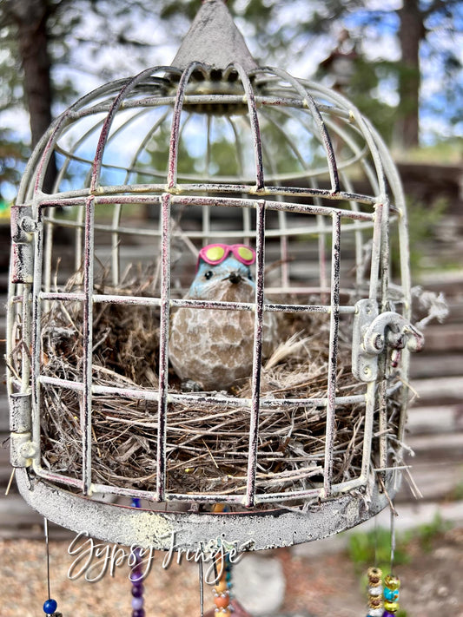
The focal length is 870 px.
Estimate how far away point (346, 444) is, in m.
0.381
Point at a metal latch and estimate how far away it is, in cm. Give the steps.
Pixel: (379, 338)
Edge pixels: (352, 372), (400, 315)
Size in the image = sqrt((400 - 352)**2 + (372 - 315)**2) = 75 px
True size ~ 3.1 cm
Depth = focal length * true size / size in the image = 870 * 3.1 / 75 = 36.0 cm
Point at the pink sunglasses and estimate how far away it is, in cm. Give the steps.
Pixel: (224, 252)
Edge pixels: (198, 255), (254, 252)
Size in the image = sqrt((254 - 198)**2 + (255 - 252)**2) = 56 px
True size ~ 2.9 cm
Depth = focal length * true size / size in the image = 870 * 2.9 / 56 = 45.1 cm
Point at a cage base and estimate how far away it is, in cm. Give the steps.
Pixel: (201, 523)
Edge pixels: (22, 495), (386, 505)
Size in the image = sqrt((386 - 22)**2 + (505 - 495)**2) = 364 px
True size ~ 14.7 cm
Depth = focal length * true size / size in the image = 870 * 14.7 / 364 = 35.1 cm
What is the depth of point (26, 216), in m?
0.357
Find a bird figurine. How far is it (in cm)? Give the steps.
Pixel: (219, 329)
Edge pixels: (207, 390), (234, 244)
Size in the image = sqrt((234 - 207)**2 + (390 - 244)**2) = 148 px
True size ~ 7.2 cm
Depth = focal length * true size / size in the image = 870 * 7.2 / 148 = 42.3 cm
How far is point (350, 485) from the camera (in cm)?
36.0
